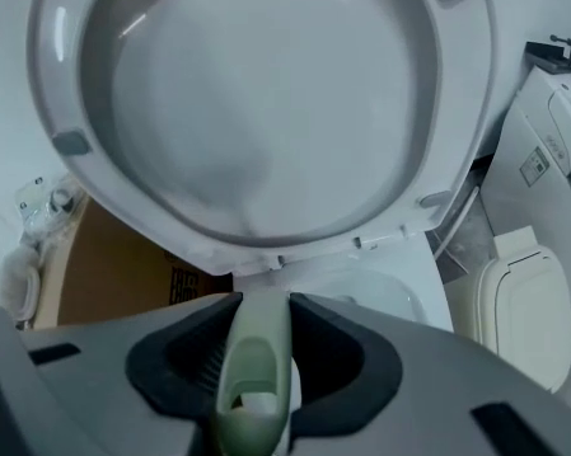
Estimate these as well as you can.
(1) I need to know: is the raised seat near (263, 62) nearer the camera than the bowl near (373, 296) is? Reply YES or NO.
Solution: YES
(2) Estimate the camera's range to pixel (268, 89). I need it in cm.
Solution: It's about 9.8cm away.
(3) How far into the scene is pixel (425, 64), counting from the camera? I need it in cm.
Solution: Depth: 7.7cm.
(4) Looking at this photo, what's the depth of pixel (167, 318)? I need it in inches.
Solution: It's roughly 2.9in from the lens.
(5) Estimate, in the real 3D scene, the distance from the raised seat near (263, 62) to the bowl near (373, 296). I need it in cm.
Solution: Approximately 44.1cm.
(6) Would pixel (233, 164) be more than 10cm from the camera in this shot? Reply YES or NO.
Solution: YES
